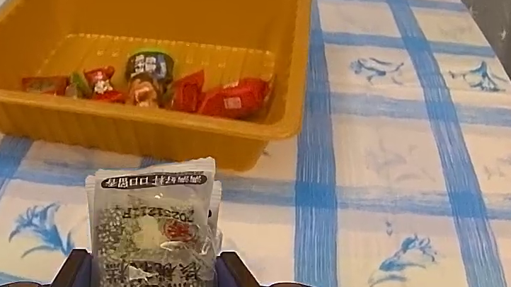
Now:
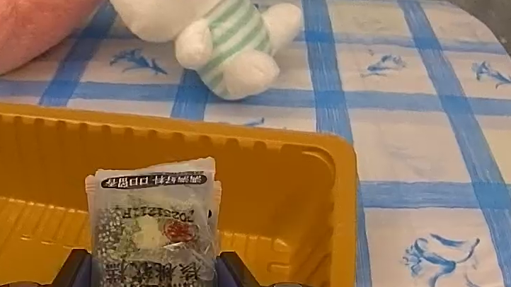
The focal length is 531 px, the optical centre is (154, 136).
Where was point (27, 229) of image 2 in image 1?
[102, 49]
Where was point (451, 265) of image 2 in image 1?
[382, 73]
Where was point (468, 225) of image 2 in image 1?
[396, 56]
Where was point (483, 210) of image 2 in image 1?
[407, 49]
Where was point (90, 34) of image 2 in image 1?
out of view
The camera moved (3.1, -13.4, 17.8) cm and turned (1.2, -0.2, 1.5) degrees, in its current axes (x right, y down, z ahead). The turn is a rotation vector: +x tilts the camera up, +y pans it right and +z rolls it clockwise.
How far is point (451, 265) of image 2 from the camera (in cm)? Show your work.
In image 1: (382, 73)
Lens distortion: too large to triangulate
Depth ≈ 28.0 cm
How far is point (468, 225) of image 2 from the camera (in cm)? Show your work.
In image 1: (396, 56)
Lens distortion: too large to triangulate
Depth ≈ 30.0 cm
